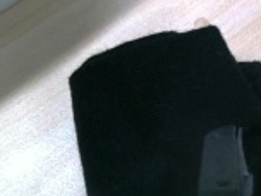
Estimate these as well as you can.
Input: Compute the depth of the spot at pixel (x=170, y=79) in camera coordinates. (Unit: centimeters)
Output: 12.1cm
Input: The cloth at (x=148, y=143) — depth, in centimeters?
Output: 11.5cm
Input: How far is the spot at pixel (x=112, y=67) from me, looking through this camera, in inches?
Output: 5.0in
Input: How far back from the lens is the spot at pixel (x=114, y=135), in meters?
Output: 0.119m
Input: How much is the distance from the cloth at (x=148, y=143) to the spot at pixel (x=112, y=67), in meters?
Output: 0.028m
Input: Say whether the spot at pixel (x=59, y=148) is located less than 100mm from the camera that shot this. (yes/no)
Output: no
